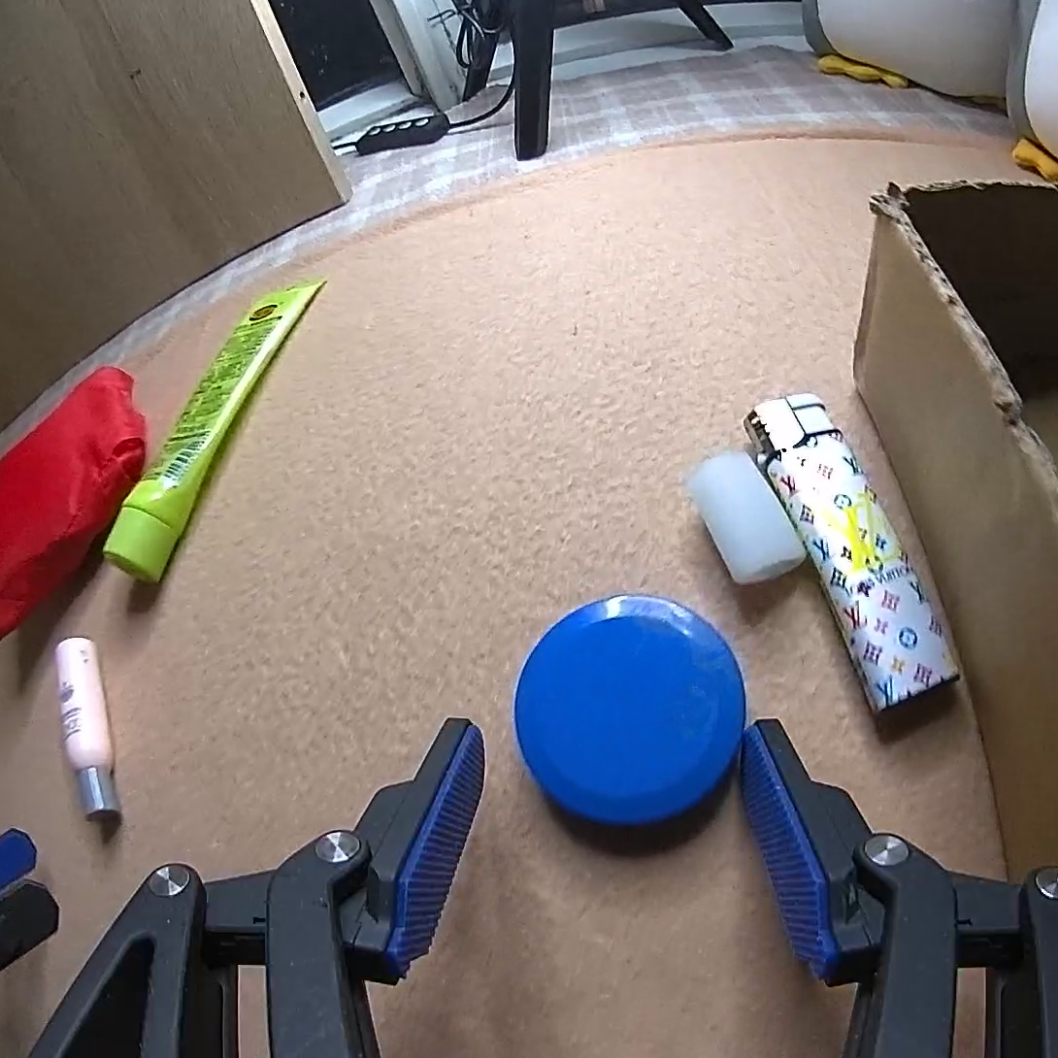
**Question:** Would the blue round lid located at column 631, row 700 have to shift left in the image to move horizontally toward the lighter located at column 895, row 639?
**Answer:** No

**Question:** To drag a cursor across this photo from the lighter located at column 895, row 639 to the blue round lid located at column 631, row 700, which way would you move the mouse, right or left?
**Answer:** Left

